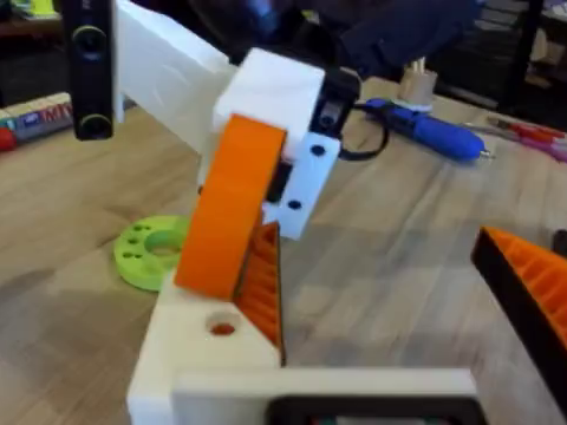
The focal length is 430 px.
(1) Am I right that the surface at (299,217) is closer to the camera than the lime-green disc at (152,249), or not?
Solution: yes
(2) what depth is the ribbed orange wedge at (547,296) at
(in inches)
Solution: 5.1 inches
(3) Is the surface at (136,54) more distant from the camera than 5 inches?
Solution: yes
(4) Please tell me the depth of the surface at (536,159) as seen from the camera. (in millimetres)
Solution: 701 millimetres
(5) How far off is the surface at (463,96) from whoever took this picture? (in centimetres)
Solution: 172.5 centimetres
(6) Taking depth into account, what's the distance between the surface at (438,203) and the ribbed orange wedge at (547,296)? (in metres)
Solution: 0.441 metres
